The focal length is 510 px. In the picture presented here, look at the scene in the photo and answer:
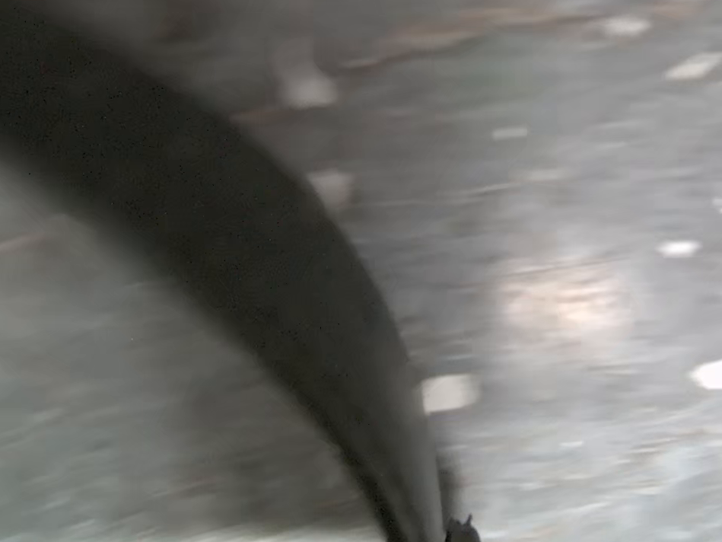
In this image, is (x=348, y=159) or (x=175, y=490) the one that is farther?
(x=175, y=490)

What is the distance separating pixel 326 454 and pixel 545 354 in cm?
4.1

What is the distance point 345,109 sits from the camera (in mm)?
69

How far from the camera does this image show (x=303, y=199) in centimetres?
7.3

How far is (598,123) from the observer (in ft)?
0.224

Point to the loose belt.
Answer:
(147,159)

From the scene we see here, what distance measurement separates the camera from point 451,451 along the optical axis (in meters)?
0.090

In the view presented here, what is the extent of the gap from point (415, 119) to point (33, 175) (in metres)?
0.049

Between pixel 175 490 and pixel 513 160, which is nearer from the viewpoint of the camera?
pixel 513 160

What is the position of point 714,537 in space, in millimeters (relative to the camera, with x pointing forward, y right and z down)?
(100, 77, 54)

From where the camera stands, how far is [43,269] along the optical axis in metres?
0.077

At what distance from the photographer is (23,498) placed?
9.4 centimetres

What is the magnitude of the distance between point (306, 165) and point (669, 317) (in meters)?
0.063

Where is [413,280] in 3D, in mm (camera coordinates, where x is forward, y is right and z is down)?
(78, 9, 1)

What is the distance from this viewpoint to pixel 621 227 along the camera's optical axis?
0.243ft

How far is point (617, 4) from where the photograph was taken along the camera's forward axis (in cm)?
6.3

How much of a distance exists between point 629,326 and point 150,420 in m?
0.080
